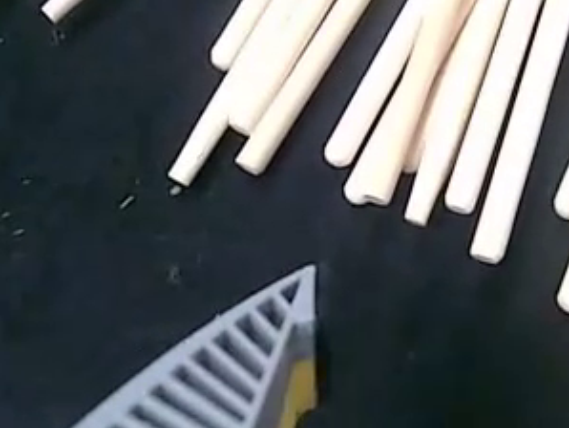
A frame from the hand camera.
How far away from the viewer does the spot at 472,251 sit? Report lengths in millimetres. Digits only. 164
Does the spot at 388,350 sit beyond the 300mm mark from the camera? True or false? false
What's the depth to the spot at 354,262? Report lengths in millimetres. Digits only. 172
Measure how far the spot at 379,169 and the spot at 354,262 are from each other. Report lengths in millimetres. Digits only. 19
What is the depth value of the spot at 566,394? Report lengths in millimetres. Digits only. 159
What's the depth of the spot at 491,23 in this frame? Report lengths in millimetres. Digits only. 176
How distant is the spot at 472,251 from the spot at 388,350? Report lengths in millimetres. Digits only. 25
